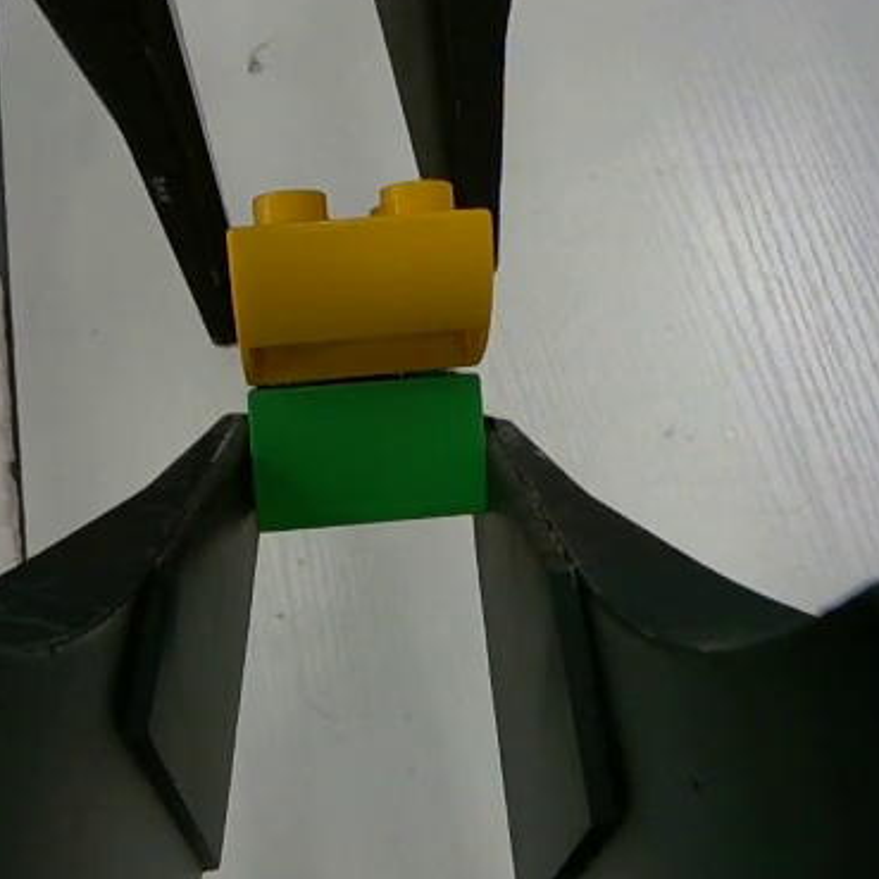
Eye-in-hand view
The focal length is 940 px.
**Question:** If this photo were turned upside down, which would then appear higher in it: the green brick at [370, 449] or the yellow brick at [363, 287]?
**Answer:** The green brick

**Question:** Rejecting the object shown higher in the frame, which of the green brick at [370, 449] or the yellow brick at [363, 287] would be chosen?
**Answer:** The green brick

